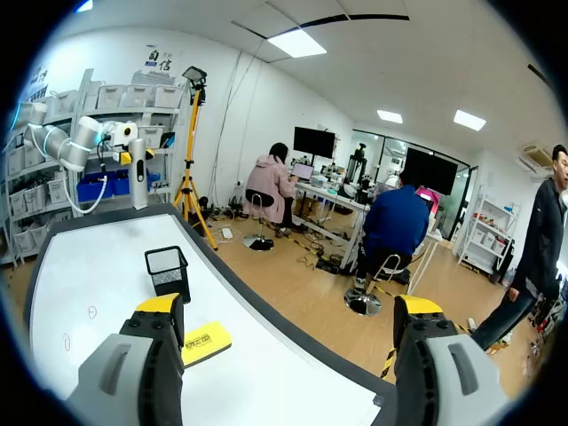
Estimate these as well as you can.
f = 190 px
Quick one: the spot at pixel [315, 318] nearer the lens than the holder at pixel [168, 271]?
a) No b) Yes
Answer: a)
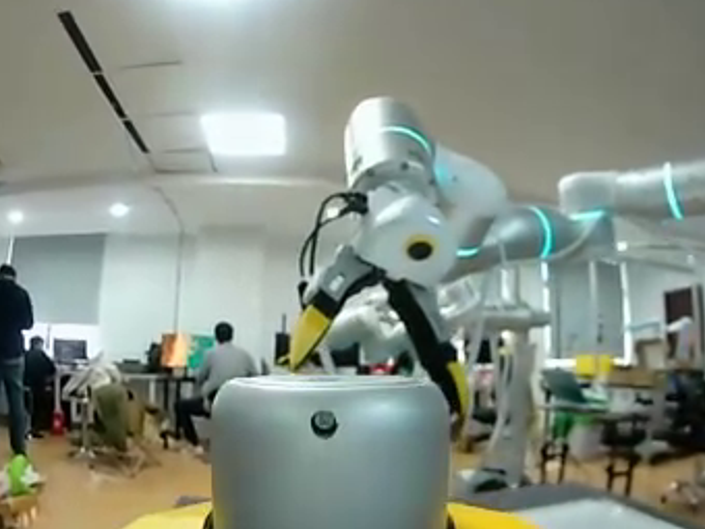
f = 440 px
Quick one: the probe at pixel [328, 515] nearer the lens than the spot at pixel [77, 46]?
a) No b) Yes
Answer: b)
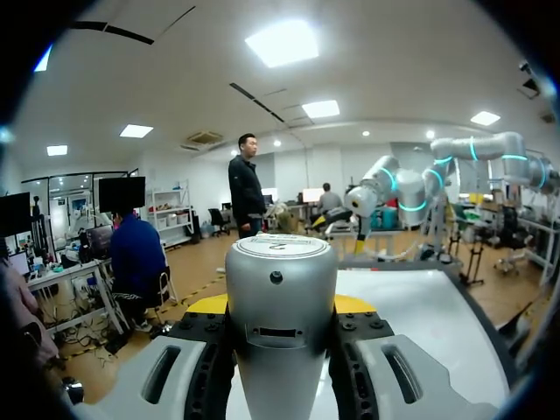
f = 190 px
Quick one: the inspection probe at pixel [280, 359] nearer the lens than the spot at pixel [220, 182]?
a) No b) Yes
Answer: b)
